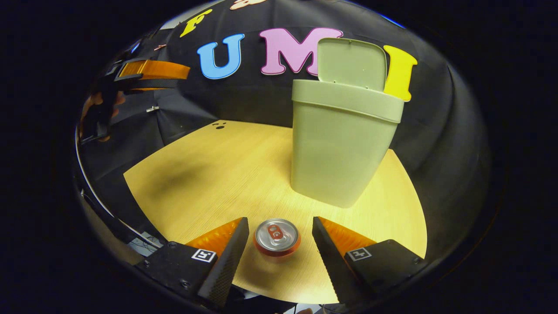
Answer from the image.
From the camera's point of view, how much farther is point (336, 161) than point (382, 138) (millimeters)? Format: JSON
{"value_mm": 73}
Which sits in front relative to the camera, point (333, 240) or point (229, 131)? Format: JSON
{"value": "point (333, 240)"}
Which is more close to camera, point (387, 141) or point (395, 189)? Format: JSON
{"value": "point (387, 141)"}
please estimate depth for point (223, 141)
[millimeters] Format: JSON
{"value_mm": 597}
